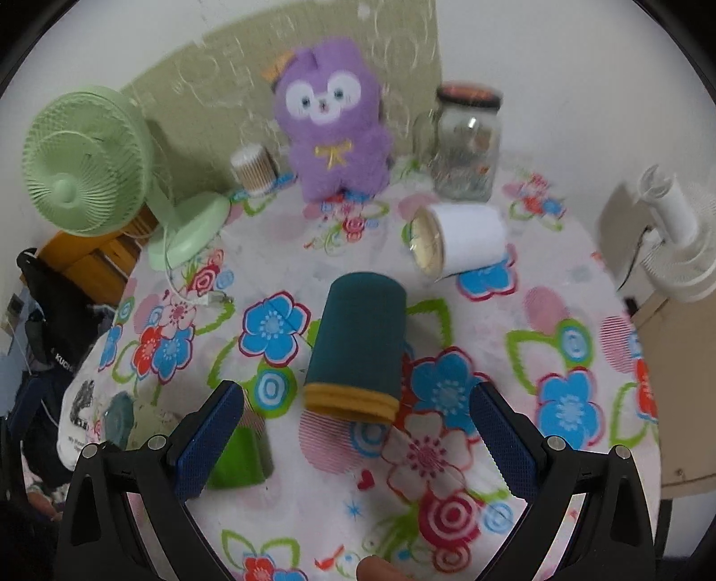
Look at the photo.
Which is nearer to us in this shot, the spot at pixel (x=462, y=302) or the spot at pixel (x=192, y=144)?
the spot at pixel (x=462, y=302)
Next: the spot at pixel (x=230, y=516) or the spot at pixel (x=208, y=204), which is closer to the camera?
the spot at pixel (x=230, y=516)
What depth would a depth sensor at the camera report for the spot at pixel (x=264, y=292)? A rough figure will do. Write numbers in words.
two hundred eighty-seven millimetres
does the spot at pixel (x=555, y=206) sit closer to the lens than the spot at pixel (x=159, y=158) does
yes
